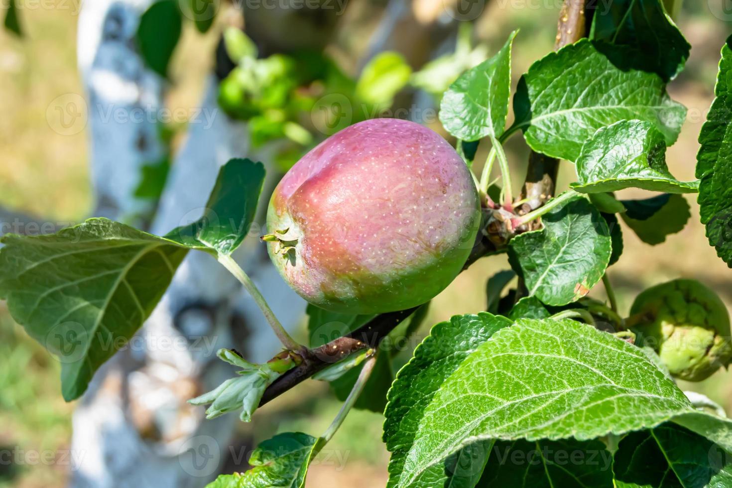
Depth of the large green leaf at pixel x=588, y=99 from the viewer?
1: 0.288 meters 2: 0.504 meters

1

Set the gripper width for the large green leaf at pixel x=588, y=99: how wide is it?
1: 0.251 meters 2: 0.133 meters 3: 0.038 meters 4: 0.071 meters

3

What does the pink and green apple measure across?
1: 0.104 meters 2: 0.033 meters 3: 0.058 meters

3

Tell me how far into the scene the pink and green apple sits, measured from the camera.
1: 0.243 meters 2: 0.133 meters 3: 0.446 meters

1

